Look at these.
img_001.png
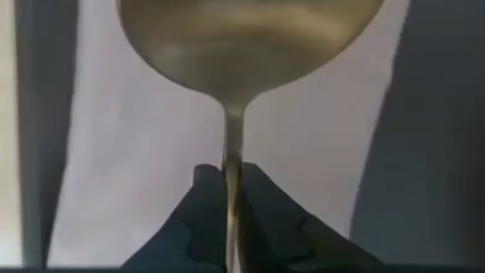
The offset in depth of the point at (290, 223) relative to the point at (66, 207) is -3.8 in.
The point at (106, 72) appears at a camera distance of 5.8 in.
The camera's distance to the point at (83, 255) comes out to 7.0 in.
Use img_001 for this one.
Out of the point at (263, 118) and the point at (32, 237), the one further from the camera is the point at (32, 237).
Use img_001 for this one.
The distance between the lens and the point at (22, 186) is 7.1 in.
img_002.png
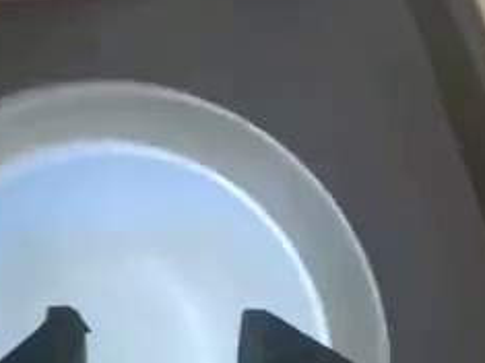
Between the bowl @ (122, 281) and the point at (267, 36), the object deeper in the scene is the point at (267, 36).
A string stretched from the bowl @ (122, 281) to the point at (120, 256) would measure 0.4 in.
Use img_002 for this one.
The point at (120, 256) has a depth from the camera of 11.3 in.
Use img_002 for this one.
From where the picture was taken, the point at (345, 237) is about 12.1 in away.
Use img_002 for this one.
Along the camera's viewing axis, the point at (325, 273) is 11.8 in out.
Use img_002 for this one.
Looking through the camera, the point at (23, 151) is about 11.5 in away.
